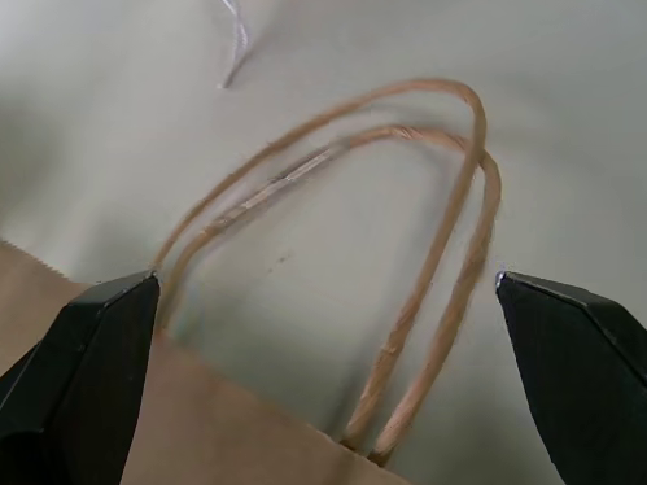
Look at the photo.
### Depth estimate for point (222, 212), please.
About 15.5 cm

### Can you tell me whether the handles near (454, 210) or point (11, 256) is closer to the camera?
The handles near (454, 210)

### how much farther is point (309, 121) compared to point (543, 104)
About 2.6 cm

